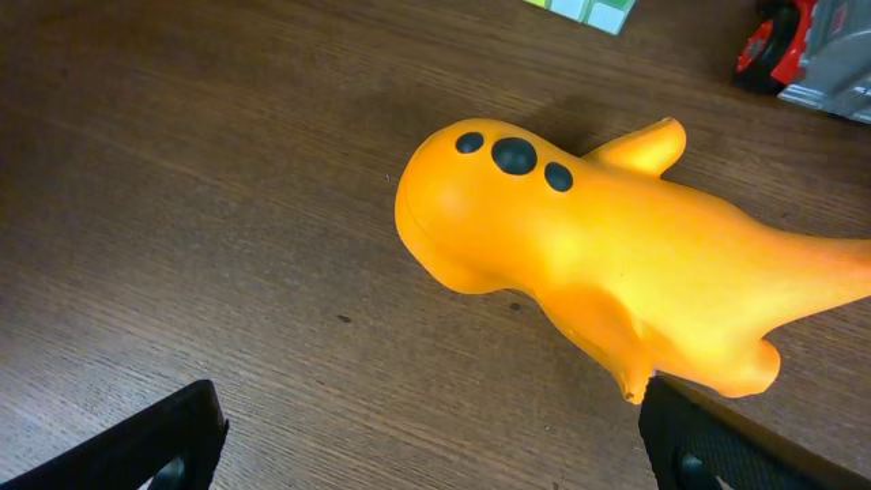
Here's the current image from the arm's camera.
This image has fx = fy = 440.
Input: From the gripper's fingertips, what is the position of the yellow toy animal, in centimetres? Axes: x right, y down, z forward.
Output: (6.9, -2.4, 3.6)
